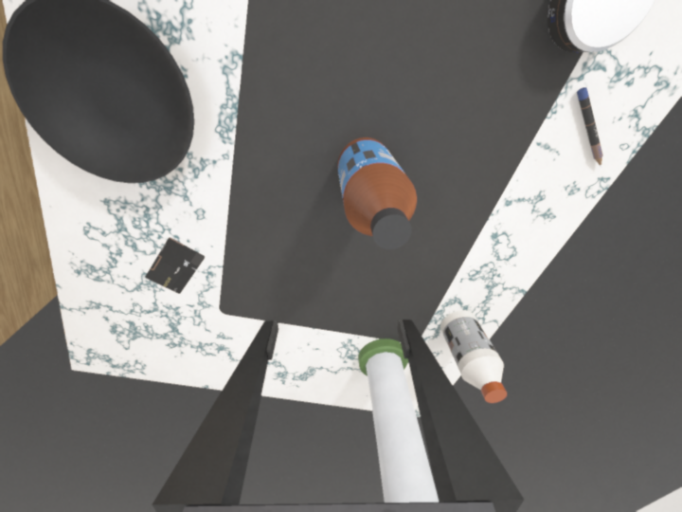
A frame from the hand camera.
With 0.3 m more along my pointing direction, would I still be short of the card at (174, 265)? No
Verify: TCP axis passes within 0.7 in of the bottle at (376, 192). No
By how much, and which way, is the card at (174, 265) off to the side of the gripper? 235 mm to the left
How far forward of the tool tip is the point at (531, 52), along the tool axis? About 272 mm
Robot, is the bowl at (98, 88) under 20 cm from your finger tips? No
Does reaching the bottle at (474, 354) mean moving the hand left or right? Right
